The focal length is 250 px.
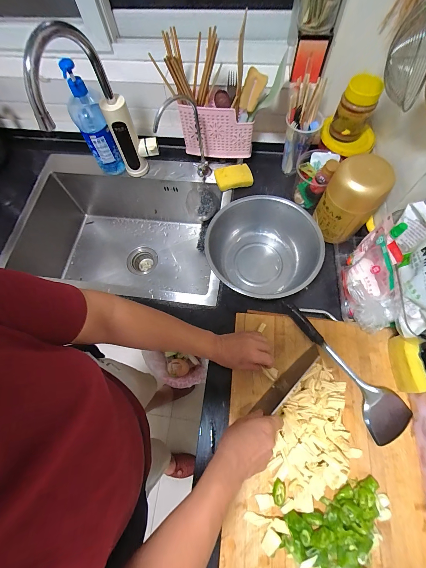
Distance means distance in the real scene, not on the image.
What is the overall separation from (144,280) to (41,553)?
0.694 metres

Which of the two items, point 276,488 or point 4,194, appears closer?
point 276,488

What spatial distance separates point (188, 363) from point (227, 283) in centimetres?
24.0

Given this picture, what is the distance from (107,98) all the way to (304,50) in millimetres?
453

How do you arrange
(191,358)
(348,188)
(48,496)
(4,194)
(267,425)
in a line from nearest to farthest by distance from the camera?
1. (48,496)
2. (267,425)
3. (348,188)
4. (191,358)
5. (4,194)

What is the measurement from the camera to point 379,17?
19.03 inches

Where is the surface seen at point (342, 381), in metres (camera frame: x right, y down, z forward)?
(0.257, 0.192, 0.500)

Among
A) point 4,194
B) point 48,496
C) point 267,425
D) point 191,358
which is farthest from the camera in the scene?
point 4,194

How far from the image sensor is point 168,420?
1.132 metres

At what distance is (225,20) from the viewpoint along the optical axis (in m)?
0.604

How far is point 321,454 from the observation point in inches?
17.40

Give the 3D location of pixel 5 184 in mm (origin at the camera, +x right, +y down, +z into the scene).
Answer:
(-654, -315, 798)

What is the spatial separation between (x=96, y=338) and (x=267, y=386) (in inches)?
13.18

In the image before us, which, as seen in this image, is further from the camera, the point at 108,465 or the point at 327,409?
the point at 327,409

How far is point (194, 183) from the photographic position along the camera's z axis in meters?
0.721

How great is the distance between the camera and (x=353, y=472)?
0.448m

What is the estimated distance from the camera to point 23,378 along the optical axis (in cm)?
21.4

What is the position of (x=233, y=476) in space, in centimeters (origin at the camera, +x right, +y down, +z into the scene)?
(2.8, 25.7, 33.7)

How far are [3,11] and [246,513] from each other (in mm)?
1229

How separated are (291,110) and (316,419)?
0.660 metres

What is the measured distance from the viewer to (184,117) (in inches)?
24.46

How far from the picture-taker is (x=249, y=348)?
45.8 cm

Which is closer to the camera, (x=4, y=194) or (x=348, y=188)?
(x=348, y=188)
